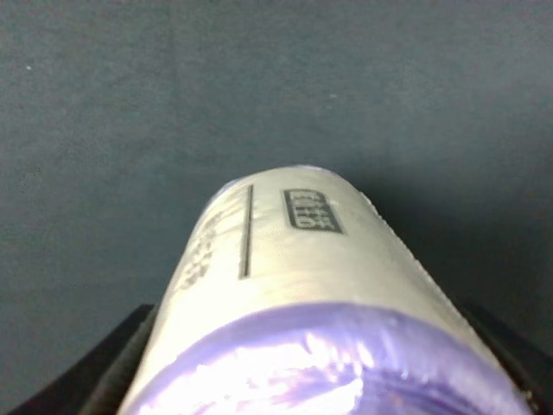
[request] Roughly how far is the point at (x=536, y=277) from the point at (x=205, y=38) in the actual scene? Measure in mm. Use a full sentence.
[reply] The real-world distance between the point at (x=536, y=277) and the point at (x=205, y=38) is approximately 230 mm.
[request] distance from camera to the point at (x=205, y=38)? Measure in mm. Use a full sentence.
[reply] Relative to the camera, the point at (x=205, y=38) sits at a depth of 276 mm.
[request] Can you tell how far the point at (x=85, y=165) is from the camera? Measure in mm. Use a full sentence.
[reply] Along the camera's viewing axis, the point at (x=85, y=165) is 288 mm out.
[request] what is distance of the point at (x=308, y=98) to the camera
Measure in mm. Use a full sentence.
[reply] From the viewpoint of this photo, the point at (x=308, y=98) is 284 mm away.
